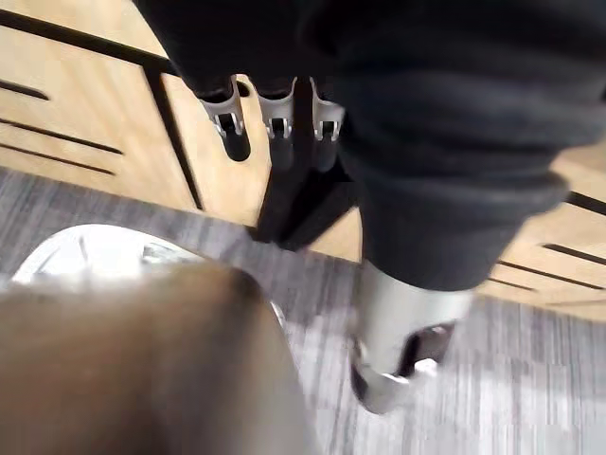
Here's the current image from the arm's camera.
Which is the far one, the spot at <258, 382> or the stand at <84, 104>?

Probably the stand at <84, 104>.

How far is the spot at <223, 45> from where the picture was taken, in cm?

The depth is 7.0 cm.

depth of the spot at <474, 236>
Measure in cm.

Approximately 6.8 cm.

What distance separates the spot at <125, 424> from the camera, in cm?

Its depth is about 10.8 cm.

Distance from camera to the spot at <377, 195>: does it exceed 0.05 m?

Yes

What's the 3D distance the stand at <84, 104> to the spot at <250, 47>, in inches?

Close to 11.6 in.

